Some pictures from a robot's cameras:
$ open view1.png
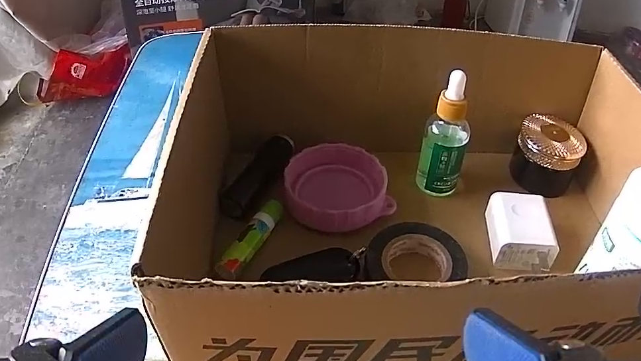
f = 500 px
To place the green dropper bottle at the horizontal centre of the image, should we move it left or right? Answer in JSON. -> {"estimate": "left"}
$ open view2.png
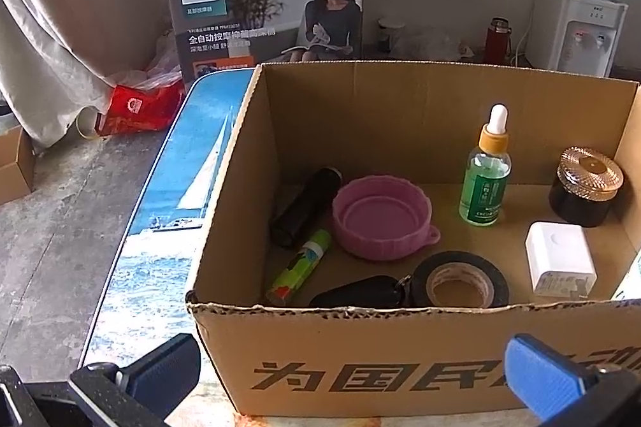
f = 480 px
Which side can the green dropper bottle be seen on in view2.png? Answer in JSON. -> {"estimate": "right"}
